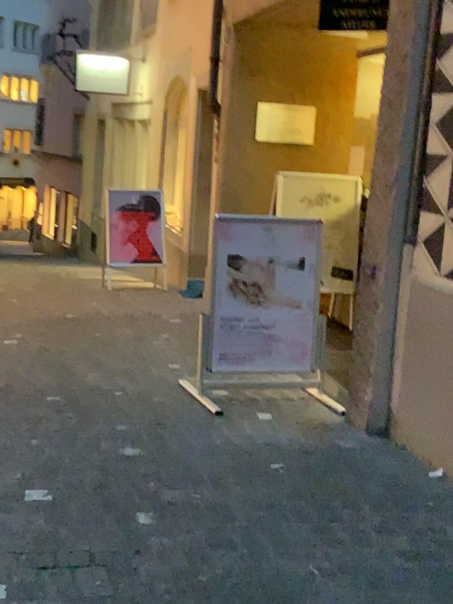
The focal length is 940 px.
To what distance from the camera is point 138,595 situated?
9.25ft

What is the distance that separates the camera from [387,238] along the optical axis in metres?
4.63

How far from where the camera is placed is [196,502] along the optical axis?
3663 millimetres

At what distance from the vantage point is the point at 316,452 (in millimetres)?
4422

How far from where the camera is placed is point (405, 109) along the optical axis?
4.41 metres

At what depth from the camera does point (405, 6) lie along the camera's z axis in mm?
4424

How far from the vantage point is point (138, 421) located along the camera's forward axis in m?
4.74

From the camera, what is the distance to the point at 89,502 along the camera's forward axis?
3.56 meters
